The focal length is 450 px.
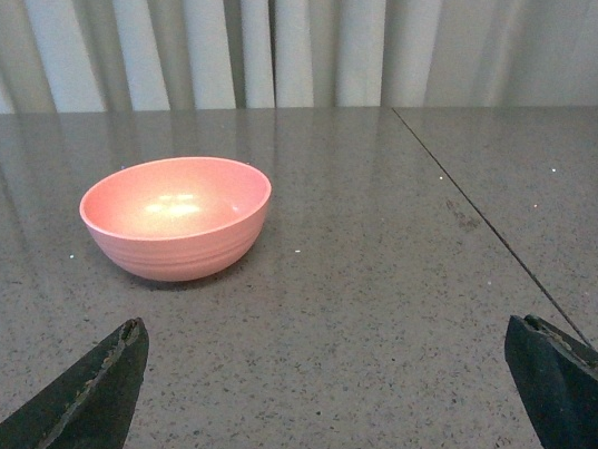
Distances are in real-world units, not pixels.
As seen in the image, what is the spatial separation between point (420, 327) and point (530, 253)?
14.0 cm

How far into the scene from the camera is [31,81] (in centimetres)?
71.4

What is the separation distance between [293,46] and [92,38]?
32.0 cm

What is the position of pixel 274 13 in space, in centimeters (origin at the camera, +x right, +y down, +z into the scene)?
(-3.7, -32.0, 67.1)

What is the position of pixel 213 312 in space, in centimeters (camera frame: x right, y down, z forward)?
(-5.7, 5.9, 29.4)

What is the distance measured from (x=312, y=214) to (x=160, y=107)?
0.442m

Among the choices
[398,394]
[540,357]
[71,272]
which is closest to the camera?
[540,357]

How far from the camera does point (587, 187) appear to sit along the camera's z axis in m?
0.469

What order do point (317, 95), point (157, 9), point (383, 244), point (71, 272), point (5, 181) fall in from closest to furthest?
1. point (71, 272)
2. point (383, 244)
3. point (5, 181)
4. point (157, 9)
5. point (317, 95)

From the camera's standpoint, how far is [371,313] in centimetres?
29.4

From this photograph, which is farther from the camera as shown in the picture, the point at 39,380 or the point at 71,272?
the point at 71,272

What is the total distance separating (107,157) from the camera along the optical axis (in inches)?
21.39

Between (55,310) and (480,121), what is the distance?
0.612 m

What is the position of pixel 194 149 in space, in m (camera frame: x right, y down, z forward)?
(-0.134, -0.096, 0.564)

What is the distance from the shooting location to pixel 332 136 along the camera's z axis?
1.994 ft

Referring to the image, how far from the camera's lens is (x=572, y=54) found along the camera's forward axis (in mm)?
733

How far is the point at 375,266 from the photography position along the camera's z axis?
0.341 metres

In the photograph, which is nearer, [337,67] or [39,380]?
[39,380]

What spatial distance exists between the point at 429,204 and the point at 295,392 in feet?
0.847

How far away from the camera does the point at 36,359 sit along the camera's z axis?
25.3 cm

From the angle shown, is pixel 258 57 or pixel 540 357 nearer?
pixel 540 357

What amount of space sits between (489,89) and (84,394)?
82.1cm

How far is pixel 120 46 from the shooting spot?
2.291 ft
